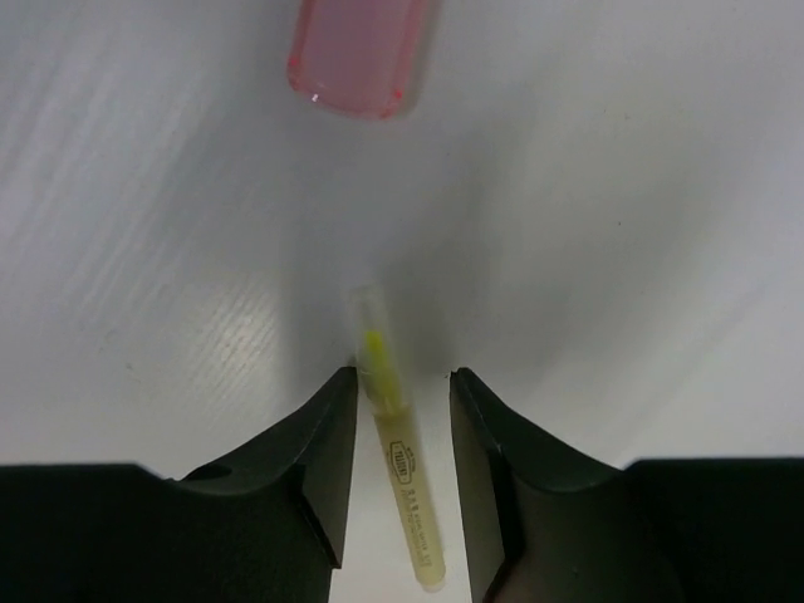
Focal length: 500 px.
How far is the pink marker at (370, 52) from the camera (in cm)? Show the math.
Real size ≈ 3.2 cm
Edges: (294, 35), (425, 65)
Size in the image = √((425 − 294)² + (65 − 35)²) = 134 px
Distance from the camera = focal length × real size ÷ size in the image = 500 × 3.2 ÷ 134 = 11.9 cm
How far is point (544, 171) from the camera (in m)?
0.136
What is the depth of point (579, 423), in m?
0.171
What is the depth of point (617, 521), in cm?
4.1
